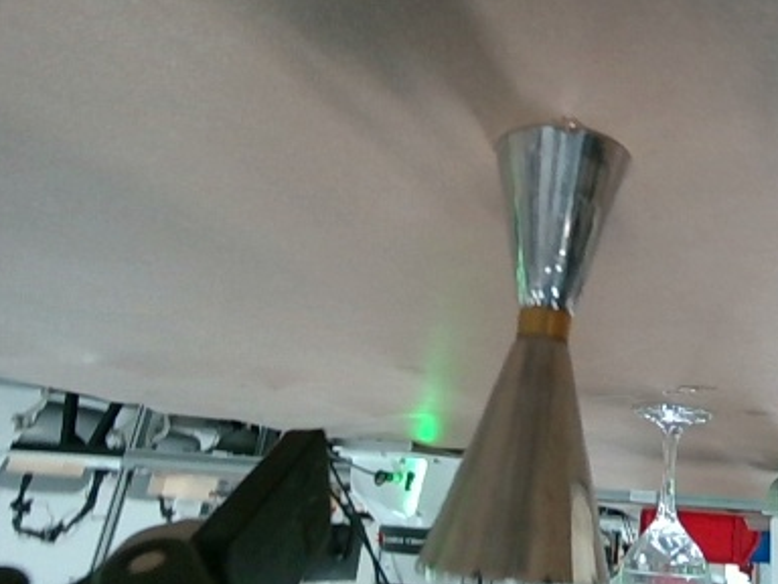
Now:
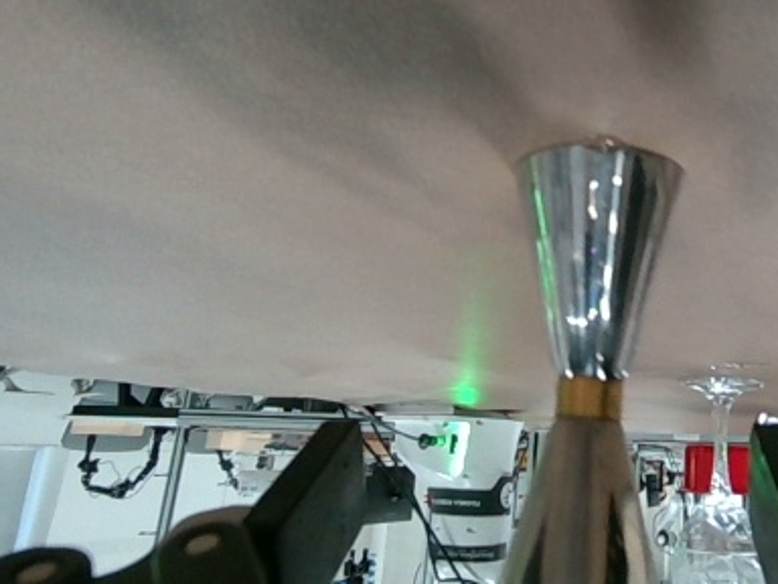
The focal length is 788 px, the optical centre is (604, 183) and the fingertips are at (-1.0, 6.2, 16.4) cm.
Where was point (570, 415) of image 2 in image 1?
[527, 335]
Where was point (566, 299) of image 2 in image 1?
[530, 250]
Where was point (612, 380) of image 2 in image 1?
[564, 313]
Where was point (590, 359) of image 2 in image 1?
[546, 297]
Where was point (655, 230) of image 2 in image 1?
[604, 200]
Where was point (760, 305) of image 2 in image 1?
[703, 310]
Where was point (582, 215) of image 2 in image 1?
[548, 182]
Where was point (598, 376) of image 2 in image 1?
[553, 306]
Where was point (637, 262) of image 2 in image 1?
[589, 222]
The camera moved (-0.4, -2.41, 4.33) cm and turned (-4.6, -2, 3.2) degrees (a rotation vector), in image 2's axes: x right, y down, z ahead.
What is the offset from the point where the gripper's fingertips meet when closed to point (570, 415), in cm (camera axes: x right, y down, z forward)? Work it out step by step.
In image 1: (527, 335)
Lens distortion: small
With the camera's turn undone = (527, 335) rotated by (4.6, 2, -3.2) degrees = (562, 273)
Shift in y = 273 - 415 = -142 px
Pixels from centre = 273 - 183 = 90 px
Depth = (focal length · move down - pixels from centre · move ahead) / shift = (788 · (-2.41) - 90 · 4.33) / (-142) = (-1899.08 - 389.7) / (-142) = -2288.78 / (-142) = 16.1 cm
Right of the camera = (x - centre x) · depth / focal length = (570 - 604) · 16.1 / 788 = -0.7 cm
Down from the camera = (y - centre y) · depth / focal length = (415 - 183) · 16.1 / 788 = 4.7 cm
Offset = (right, down, depth) - fingertips = (-0.7, 4.7, 16.1) - (-1.0, 6.2, 16.4) = (0.3, -1.5, -0.3) cm
Between the fingers? maybe
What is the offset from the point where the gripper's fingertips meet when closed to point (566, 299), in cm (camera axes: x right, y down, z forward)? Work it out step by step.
In image 1: (530, 250)
Lens distortion: small
With the camera's turn undone = (530, 250) rotated by (4.6, 2, -3.2) degrees = (560, 190)
Shift in y = 190 - 299 = -109 px
Pixels from centre = 190 - 183 = 7 px
Depth = (focal length · move down - pixels from centre · move ahead) / shift = (788 · (-2.41) - 7 · 4.33) / (-109) = (-1899.08 - 30.31) / (-109) = -1929.39 / (-109) = 17.7 cm
Right of the camera = (x - centre x) · depth / focal length = (566 - 604) · 17.7 / 788 = -0.9 cm
Down from the camera = (y - centre y) · depth / focal length = (299 - 183) · 17.7 / 788 = 2.6 cm
Offset = (right, down, depth) - fingertips = (-0.9, 2.6, 17.7) - (-1.0, 6.2, 16.4) = (0.1, -3.6, 1.3) cm
Between the fingers? no
